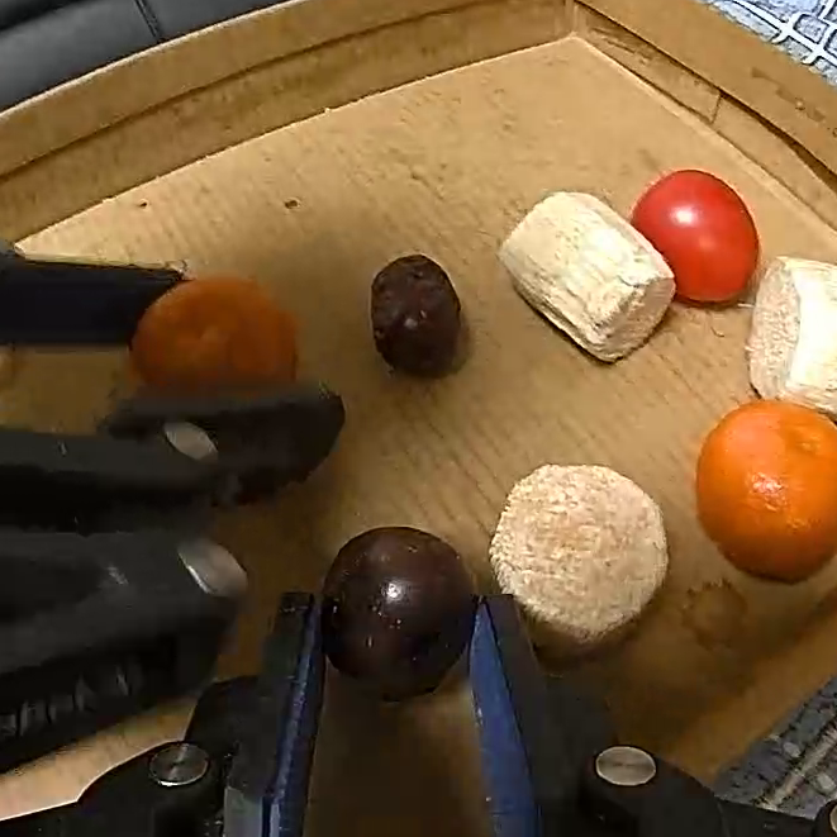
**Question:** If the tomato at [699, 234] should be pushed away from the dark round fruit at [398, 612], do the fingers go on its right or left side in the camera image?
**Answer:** left

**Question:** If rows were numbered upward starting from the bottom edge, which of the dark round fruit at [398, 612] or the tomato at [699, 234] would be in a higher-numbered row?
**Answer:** the tomato

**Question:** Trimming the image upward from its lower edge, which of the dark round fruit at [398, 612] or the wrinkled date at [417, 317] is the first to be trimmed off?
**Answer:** the dark round fruit

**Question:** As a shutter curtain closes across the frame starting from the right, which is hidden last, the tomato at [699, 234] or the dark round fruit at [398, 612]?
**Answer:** the dark round fruit

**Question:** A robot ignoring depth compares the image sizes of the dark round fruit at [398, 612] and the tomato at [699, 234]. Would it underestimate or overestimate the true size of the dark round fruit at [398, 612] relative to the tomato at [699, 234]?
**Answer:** overestimate

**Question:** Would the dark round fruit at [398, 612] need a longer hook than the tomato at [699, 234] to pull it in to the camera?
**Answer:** no

